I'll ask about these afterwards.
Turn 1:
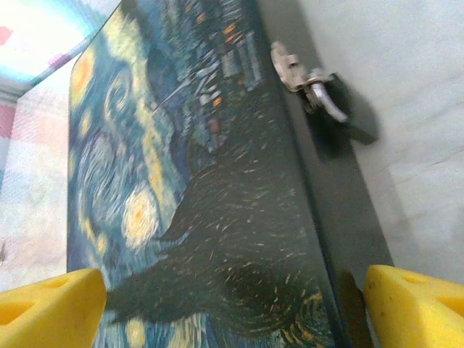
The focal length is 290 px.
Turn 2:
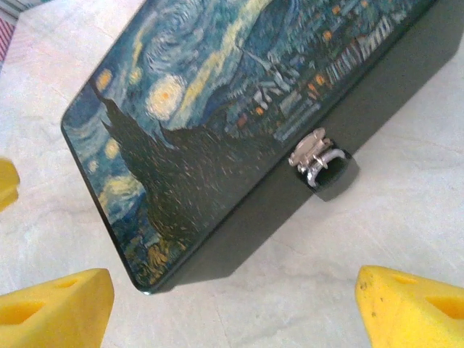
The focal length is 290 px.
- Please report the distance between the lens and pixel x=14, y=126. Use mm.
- approx. 480 millimeters
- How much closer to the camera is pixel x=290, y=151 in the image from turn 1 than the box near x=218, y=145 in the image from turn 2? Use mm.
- 61 millimeters
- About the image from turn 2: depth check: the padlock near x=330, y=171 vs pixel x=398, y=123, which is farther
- pixel x=398, y=123
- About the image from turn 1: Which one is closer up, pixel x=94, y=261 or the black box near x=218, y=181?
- the black box near x=218, y=181
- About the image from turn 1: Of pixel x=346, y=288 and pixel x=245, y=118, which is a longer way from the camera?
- pixel x=245, y=118
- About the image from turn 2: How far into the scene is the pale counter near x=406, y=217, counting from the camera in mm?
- approx. 176 millimeters
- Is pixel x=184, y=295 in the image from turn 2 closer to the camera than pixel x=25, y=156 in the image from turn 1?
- yep
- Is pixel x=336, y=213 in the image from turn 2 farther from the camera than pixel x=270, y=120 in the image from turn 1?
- yep
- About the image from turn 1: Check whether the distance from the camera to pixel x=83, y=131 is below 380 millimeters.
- yep
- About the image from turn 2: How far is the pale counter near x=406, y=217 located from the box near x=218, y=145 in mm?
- approx. 126 millimeters
